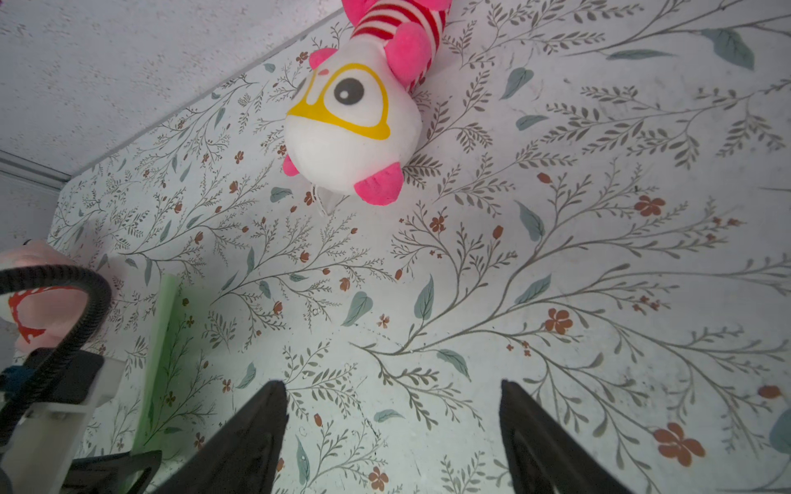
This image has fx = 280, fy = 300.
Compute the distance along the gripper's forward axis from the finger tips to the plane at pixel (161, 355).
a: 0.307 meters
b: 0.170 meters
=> b: 0.170 meters
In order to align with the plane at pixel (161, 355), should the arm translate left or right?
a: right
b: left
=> b: left
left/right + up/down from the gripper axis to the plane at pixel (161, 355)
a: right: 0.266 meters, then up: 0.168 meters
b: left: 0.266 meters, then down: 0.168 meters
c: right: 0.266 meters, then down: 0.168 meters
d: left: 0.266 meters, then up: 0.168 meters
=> b: left: 0.266 meters, then down: 0.168 meters
